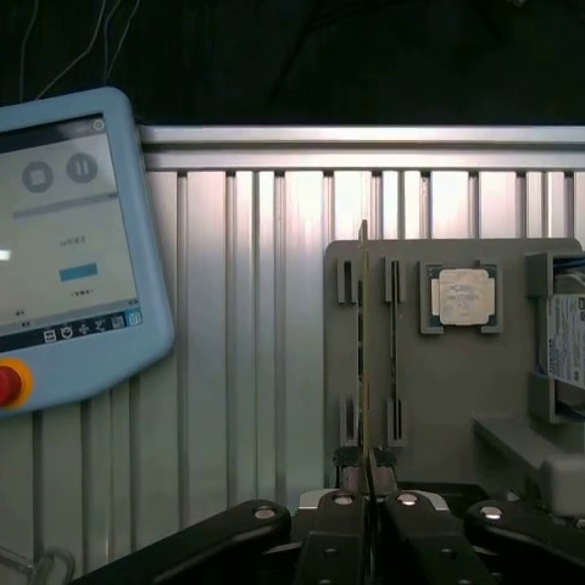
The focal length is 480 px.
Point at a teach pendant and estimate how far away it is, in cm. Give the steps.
Position in the image: (35, 233)
Edge pixels: (13, 106), (66, 402)
Apparent span = √((66 - 13)² + (402 - 106)²) = 301 px
Physical span ≈ 22.6 cm
Distance = focal length × physical span / apparent span = 480 × 22.6 / 301 = 36.0 cm
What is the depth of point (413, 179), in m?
0.395
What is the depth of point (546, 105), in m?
1.219
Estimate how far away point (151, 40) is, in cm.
122.7
